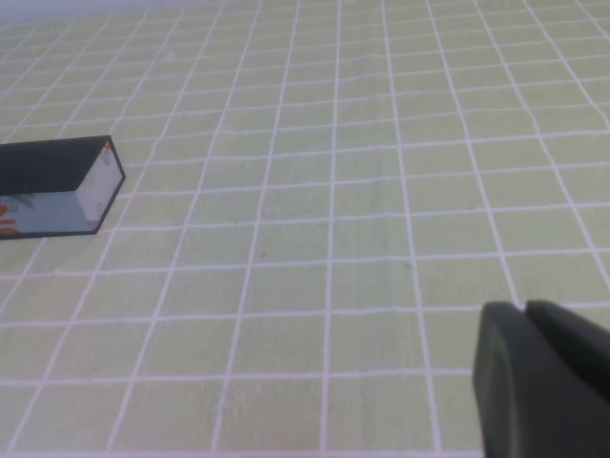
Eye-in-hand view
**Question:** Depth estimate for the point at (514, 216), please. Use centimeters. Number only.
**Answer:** 36.2

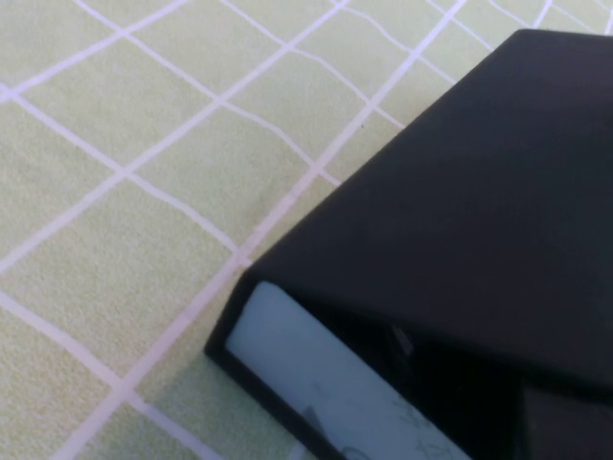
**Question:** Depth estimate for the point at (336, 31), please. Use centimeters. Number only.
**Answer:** 24.1

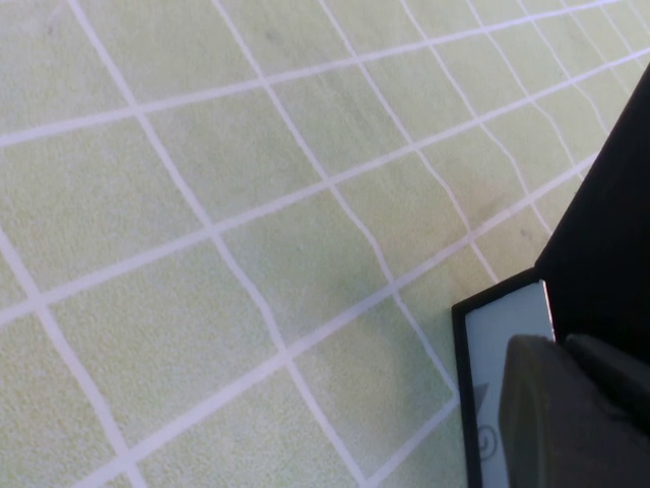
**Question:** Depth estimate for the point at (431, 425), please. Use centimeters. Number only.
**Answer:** 18.0

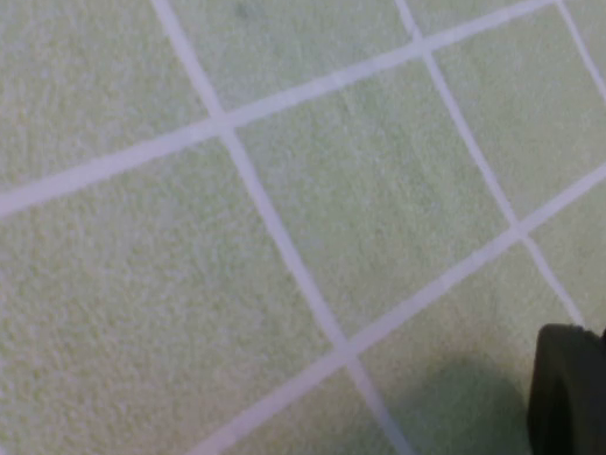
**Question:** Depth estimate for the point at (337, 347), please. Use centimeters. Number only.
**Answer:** 10.7

